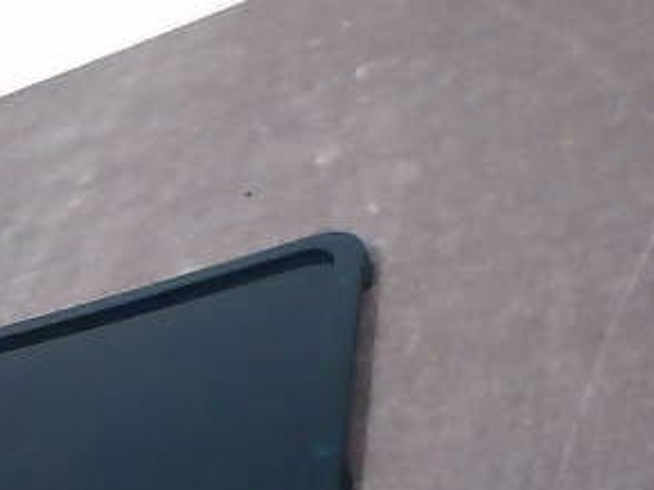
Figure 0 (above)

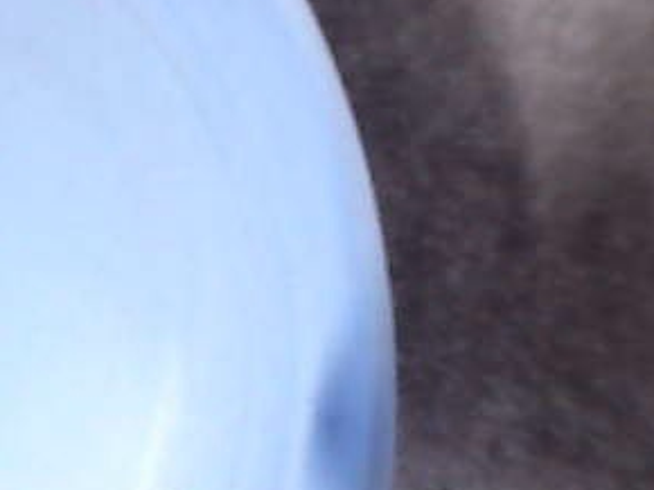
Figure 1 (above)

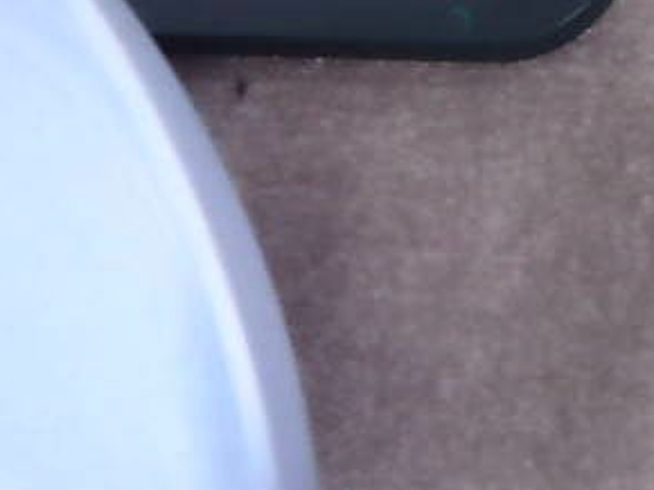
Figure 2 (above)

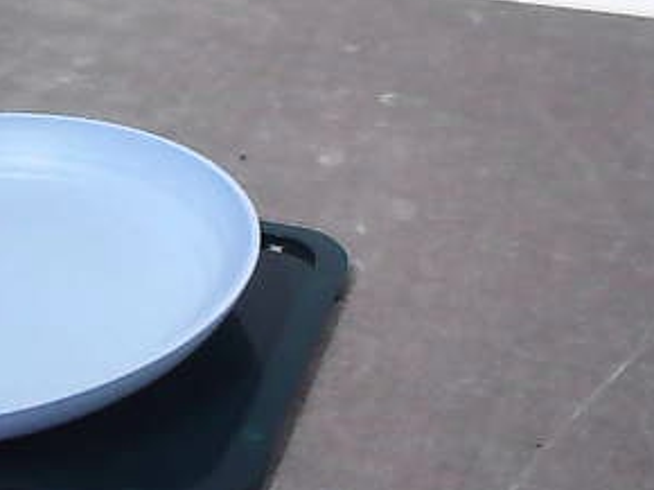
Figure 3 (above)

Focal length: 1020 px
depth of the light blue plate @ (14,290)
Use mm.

350

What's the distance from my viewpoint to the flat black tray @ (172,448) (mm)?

294

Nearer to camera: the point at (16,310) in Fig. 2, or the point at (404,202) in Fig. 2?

point at (16,310) in Fig. 2

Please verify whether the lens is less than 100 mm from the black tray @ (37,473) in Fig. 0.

No.

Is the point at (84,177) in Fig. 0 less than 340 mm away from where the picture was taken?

No.

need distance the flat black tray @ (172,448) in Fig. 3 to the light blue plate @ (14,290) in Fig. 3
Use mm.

95

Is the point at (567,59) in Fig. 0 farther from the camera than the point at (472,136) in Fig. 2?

Yes.

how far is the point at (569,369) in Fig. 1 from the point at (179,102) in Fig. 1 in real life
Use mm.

67

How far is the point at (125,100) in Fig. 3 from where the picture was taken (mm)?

518

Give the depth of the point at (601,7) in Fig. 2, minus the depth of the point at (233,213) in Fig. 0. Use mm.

-255

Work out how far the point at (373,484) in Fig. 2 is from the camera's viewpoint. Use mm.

207

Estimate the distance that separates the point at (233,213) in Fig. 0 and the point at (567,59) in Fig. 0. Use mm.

164

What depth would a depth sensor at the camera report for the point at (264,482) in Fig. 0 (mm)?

301

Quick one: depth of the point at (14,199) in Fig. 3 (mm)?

397

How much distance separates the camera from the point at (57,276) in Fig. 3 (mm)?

358

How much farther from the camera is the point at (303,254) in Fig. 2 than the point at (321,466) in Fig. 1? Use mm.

81

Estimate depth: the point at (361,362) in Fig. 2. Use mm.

214

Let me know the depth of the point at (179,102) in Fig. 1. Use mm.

150

